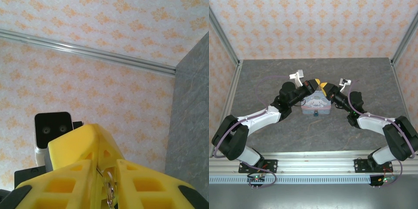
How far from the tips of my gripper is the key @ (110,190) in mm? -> 28 millimetres
